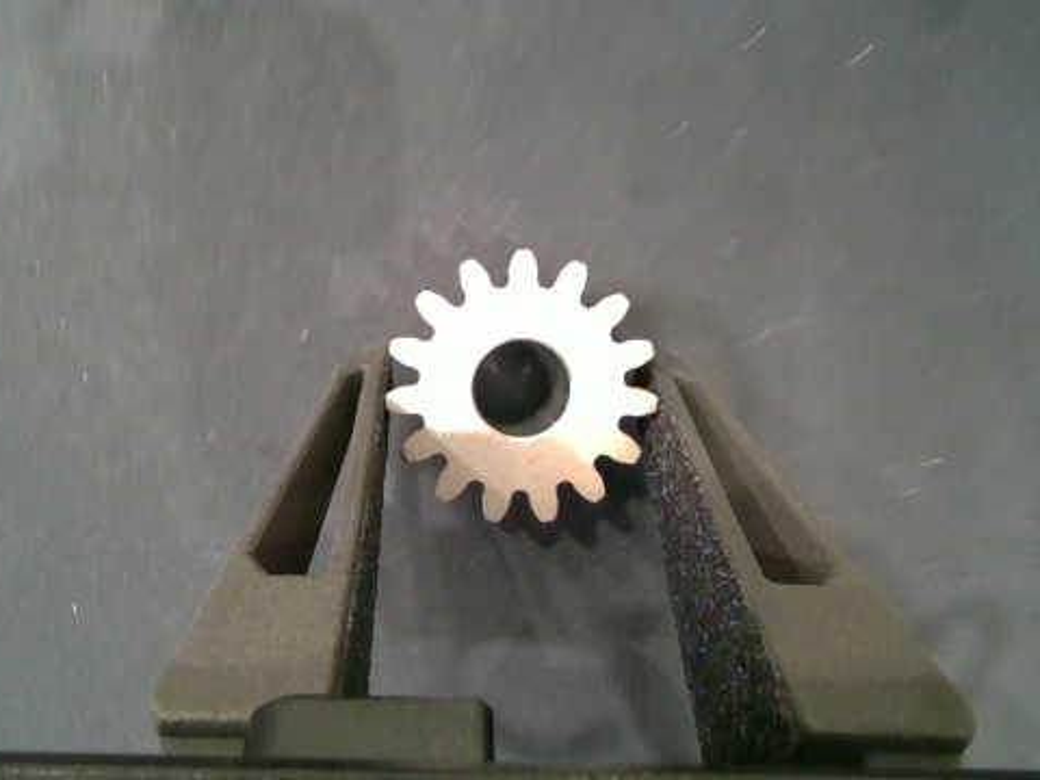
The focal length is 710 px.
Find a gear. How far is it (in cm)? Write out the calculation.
Pixel: (518, 451)
Endpoints: (517, 489), (527, 249)
Apparent size = √((527 − 517)² + (489 − 249)²) = 240 px
Actual size ≈ 3.9 cm
Distance = focal length × actual size ÷ apparent size = 710 × 3.9 ÷ 240 = 11.5 cm
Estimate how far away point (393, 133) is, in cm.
13.8
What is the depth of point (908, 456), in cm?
14.3
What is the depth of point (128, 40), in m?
0.14
